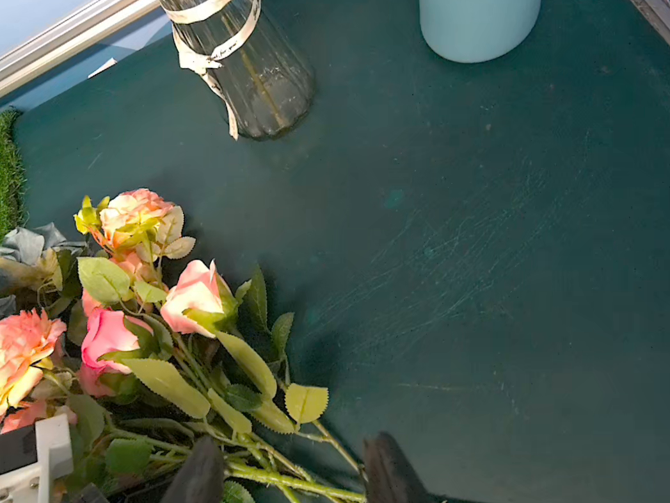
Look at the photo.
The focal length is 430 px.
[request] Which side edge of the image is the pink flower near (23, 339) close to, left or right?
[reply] left
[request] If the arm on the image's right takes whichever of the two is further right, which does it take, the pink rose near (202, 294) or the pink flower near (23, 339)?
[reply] the pink rose
